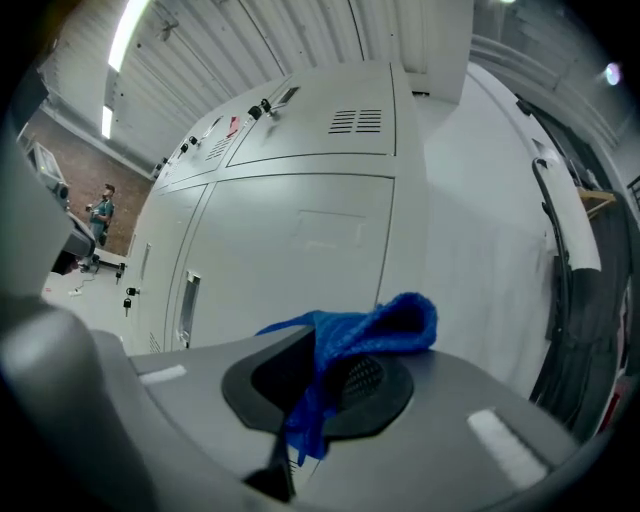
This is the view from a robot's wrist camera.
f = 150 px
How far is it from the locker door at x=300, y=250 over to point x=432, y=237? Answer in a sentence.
The segment joining the locker door at x=300, y=250 and point x=432, y=237 has a length of 12.1 cm.

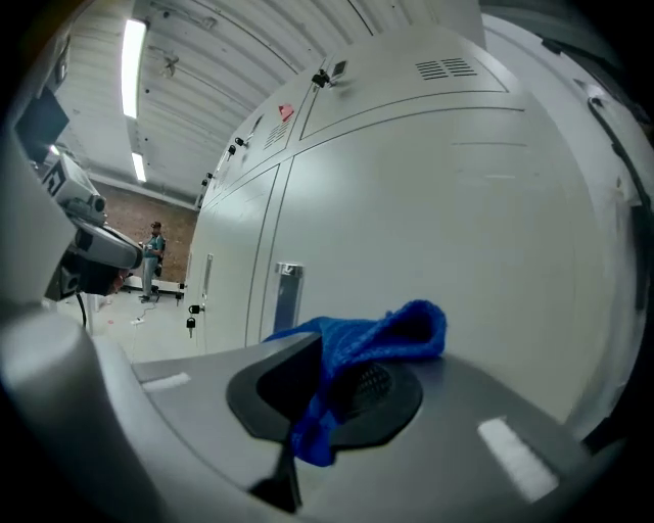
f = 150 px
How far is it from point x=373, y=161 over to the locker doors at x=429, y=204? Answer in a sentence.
The segment joining point x=373, y=161 and the locker doors at x=429, y=204 has a length of 6.3 cm.

